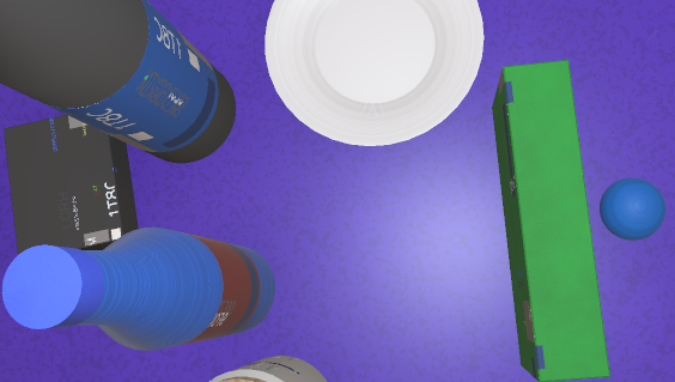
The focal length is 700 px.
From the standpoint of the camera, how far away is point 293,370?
1.377 feet

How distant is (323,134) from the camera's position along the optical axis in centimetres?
47.3

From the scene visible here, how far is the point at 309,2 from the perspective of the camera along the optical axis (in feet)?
1.62

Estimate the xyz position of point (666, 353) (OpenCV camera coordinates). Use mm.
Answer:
(211, 105, 436)

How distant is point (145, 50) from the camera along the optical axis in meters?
0.35

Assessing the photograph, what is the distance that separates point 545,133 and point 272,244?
0.20 meters

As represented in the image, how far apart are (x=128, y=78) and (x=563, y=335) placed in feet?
0.85

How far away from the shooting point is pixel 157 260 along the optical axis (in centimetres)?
32.1

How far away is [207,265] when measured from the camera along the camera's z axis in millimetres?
351

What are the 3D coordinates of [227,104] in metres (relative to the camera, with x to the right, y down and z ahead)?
(-0.075, -0.059, 0.484)

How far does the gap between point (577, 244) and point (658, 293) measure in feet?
0.38

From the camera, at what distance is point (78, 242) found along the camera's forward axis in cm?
47.6

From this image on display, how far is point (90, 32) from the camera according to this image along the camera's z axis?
1.025 ft

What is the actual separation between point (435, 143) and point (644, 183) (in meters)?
0.14
